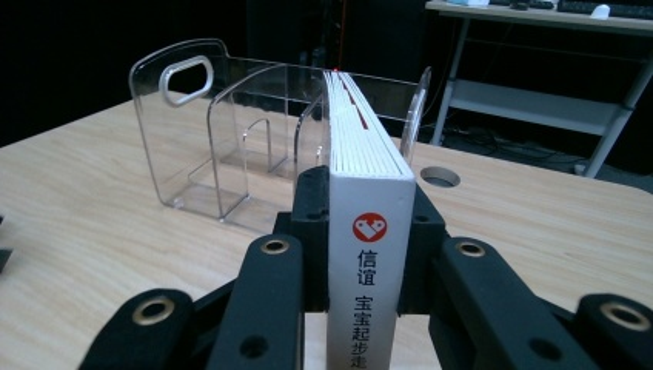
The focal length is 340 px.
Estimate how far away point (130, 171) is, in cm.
40.8
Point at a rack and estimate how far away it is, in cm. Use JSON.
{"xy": [222, 145], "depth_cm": 29.7}
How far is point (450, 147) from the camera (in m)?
1.920
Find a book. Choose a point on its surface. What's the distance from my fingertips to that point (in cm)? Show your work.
Where the fingertips would meet: pixel (352, 204), depth ~ 11.2 cm
Book: pixel (364, 232), depth ~ 7.3 cm
Forward = object depth - fingertip depth = 7.3 - 11.2 = -3.9 cm
Right of the fingertips ~ -0.1 cm
Down from the fingertips ~ 0.4 cm
Total distance = sqrt(forward**2 + right**2 + down**2) = sqrt((-3.9)**2 + (-0.1)**2 + 0.4**2) = 3.9 cm
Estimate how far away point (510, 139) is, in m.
2.010
